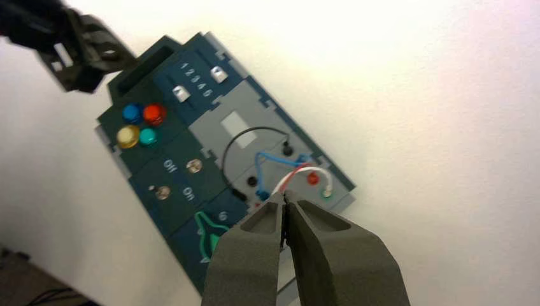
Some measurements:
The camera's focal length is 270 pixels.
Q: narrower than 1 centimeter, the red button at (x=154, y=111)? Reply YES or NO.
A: NO
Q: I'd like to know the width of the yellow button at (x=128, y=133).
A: 3.0 centimeters
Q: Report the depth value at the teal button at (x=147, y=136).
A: 36.1 centimeters
